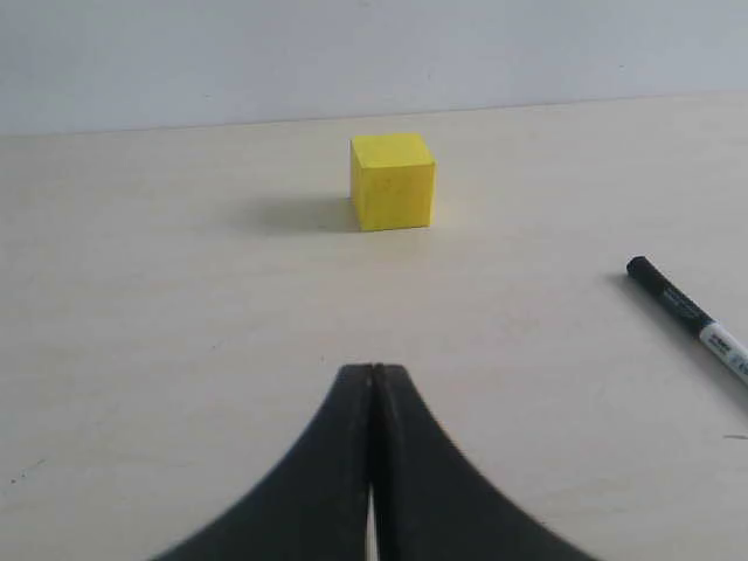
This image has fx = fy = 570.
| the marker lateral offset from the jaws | Right by 7.6 inches. |
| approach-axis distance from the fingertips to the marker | 11.1 inches. |
